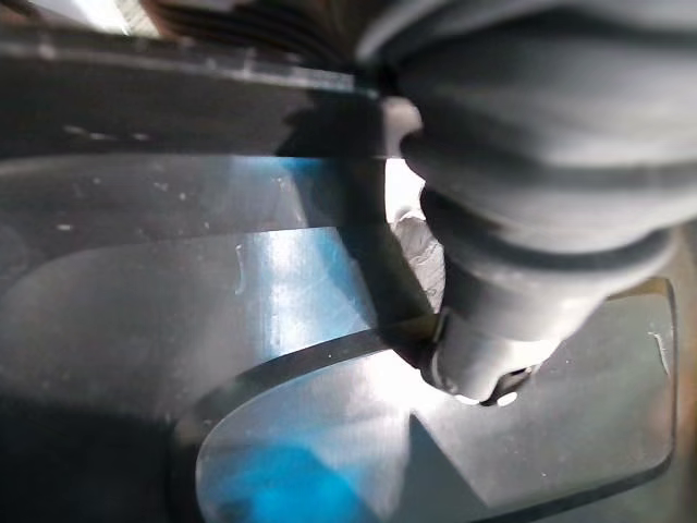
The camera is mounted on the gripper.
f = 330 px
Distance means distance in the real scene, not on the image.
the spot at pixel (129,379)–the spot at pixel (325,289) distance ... 0.060 meters
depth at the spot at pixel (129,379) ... 0.092 meters
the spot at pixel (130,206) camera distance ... 0.087 meters
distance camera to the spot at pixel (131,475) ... 0.104 meters
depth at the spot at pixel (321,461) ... 0.113 meters
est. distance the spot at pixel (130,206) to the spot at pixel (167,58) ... 0.041 meters
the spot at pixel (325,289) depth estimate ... 0.101 meters
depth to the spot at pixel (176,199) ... 0.090 meters
